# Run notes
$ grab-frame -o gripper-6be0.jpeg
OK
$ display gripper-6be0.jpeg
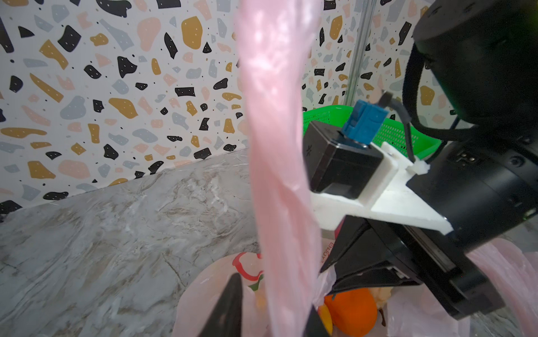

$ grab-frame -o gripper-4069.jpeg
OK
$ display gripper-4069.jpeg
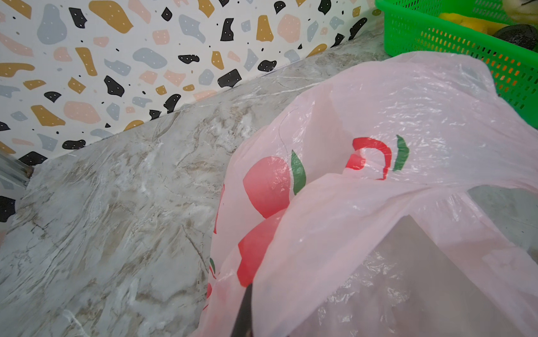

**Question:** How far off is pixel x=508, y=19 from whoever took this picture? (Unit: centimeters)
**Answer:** 43.7 cm

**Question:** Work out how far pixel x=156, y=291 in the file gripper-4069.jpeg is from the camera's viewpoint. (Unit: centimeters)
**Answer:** 26.7 cm

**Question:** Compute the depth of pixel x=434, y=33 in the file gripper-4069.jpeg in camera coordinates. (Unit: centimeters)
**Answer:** 34.8 cm

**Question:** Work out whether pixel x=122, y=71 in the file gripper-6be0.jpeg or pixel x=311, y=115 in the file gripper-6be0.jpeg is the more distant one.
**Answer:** pixel x=311, y=115 in the file gripper-6be0.jpeg

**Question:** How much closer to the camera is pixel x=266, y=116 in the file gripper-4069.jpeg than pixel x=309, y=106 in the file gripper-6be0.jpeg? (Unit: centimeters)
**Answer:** 35.0 cm

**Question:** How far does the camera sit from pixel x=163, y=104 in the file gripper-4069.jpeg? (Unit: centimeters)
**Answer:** 51.5 cm

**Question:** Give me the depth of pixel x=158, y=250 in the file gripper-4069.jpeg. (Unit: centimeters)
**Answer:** 30.0 cm

